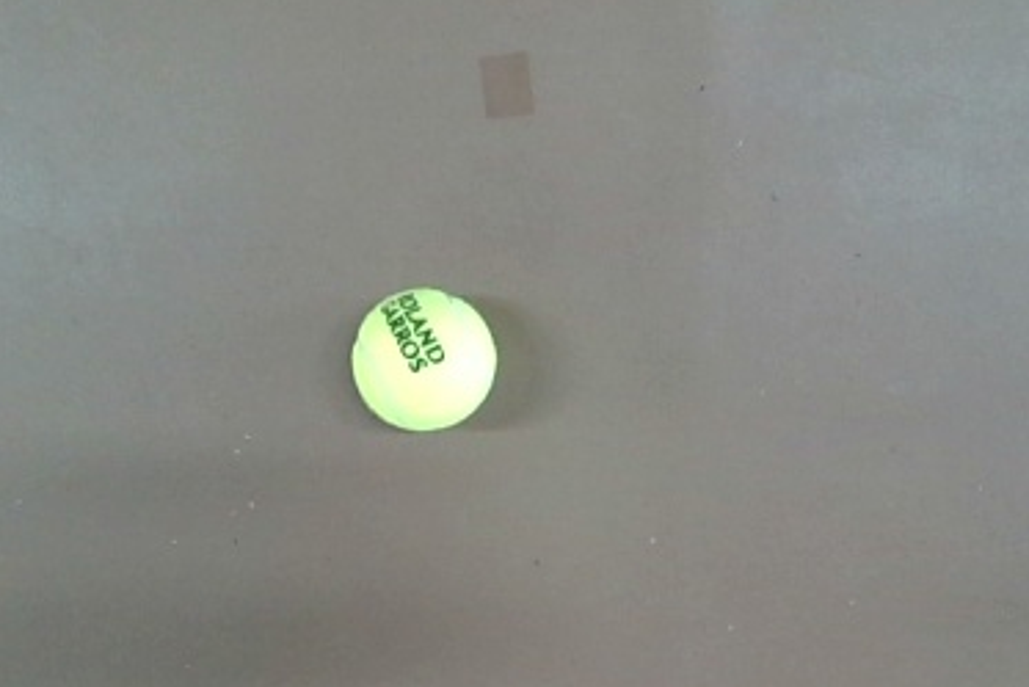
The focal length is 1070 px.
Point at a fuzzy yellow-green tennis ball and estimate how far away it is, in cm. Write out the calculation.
Location: (426, 351)
Opposite edges: (354, 358), (495, 358)
Size in the image = 495 − 354 = 141 px
Real size ≈ 6.5 cm
Depth = focal length × real size ÷ size in the image = 1070 × 6.5 ÷ 141 = 49.3 cm
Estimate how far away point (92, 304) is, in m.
0.551
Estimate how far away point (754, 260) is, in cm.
53.4
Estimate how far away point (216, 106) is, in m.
0.531
